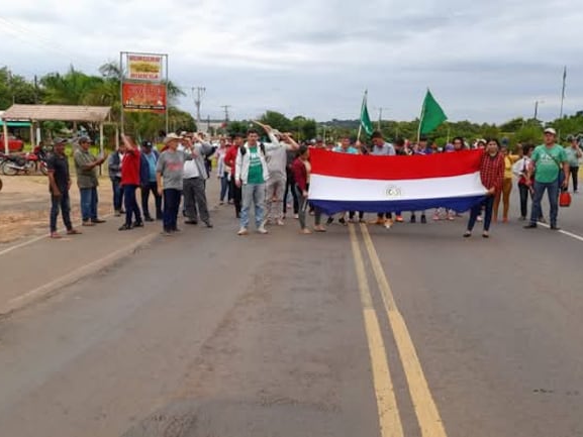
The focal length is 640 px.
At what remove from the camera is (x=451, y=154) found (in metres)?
12.6

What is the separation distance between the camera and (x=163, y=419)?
3946 millimetres

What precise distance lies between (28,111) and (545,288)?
30016 millimetres

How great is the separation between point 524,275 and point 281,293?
133 inches

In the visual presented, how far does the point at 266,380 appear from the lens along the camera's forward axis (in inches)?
180

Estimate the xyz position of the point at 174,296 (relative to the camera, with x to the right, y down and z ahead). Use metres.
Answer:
(-1.29, 0.86, 7.00)

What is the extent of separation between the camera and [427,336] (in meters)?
5.64

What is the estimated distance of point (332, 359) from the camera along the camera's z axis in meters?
5.02

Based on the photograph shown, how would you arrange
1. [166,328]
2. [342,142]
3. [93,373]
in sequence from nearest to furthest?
[93,373], [166,328], [342,142]

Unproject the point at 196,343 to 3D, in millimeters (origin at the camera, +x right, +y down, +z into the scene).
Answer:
(-803, 1060, 5386)

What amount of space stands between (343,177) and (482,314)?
267 inches

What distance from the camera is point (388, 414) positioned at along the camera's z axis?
4050mm

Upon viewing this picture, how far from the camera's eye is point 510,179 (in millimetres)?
15104

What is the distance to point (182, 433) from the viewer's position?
12.3 ft

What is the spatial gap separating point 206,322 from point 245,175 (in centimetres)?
589

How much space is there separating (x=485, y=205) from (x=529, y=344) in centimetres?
688

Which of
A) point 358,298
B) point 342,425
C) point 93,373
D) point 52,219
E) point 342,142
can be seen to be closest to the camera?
point 342,425

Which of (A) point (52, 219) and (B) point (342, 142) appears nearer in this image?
(A) point (52, 219)

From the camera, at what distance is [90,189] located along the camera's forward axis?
1297cm

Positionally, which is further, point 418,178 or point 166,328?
point 418,178

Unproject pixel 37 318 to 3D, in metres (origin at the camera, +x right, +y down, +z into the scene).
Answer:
(-2.44, 0.96, 6.10)

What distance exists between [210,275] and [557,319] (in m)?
4.08

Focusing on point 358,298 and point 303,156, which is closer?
point 358,298
